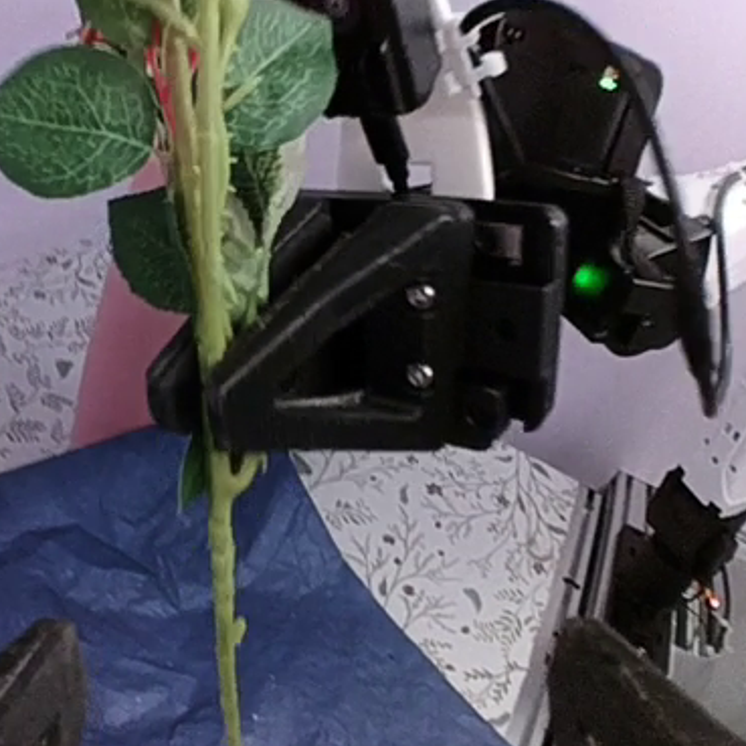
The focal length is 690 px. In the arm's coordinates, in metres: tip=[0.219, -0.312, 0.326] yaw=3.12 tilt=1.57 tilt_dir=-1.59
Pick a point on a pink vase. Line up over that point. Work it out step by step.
Pink vase: pixel (130, 330)
Going straight down, the gripper lands: below the image
Error right in the image ≈ -0.085 m
Error up in the image ≈ 0.344 m
Image right, in the arm's axes = (cos(yaw), sin(yaw)) = (cos(3.12), sin(3.12)) = (-1.000, 0.022)
Image up, in the arm's axes = (-sin(yaw), cos(yaw)) = (-0.022, -1.000)
Move = error right · image right + error up · image up = -0.085 · (-1.000, 0.022) + 0.344 · (-0.022, -1.000) = (0.077, -0.346) m
Goal = tip + move = (0.219, -0.312) + (0.077, -0.346) = (0.296, -0.658) m
Length of the move = √(0.077² + (-0.346)²) = 0.354 m
Lined up before moving (within 0.02 m)? 0.354 ≥ 0.02, so no
